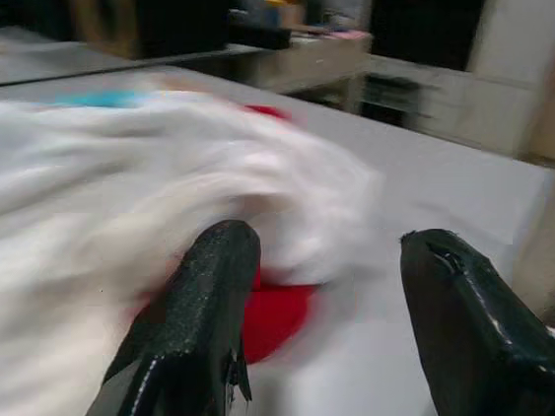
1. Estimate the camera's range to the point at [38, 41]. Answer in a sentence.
The point at [38, 41] appears at a camera distance of 94.8 centimetres.
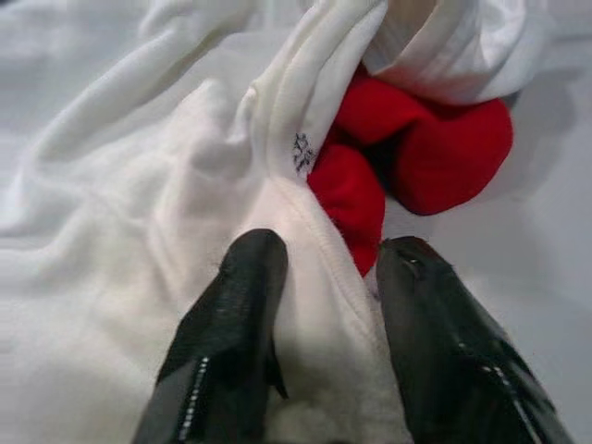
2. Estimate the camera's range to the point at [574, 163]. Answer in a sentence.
The point at [574, 163] appears at a camera distance of 17.2 centimetres.
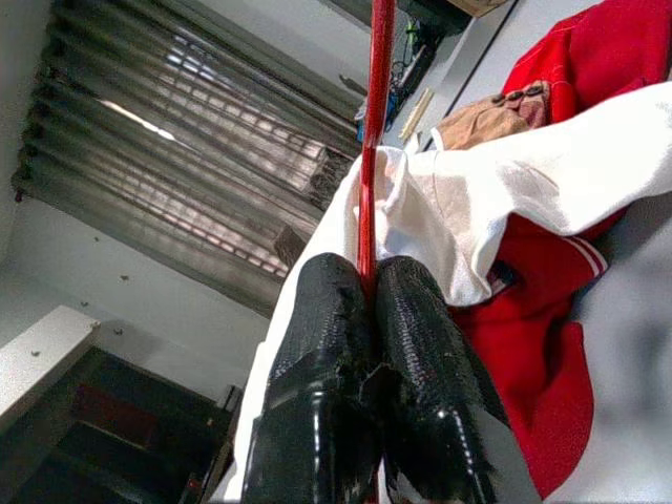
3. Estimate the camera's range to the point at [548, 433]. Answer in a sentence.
The point at [548, 433] appears at a camera distance of 19.5 centimetres.
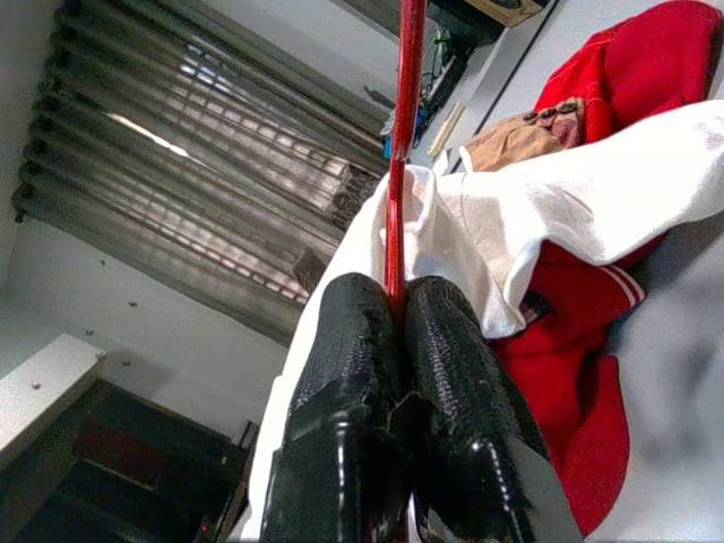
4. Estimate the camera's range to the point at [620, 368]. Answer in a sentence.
The point at [620, 368] appears at a camera distance of 22.1 centimetres.
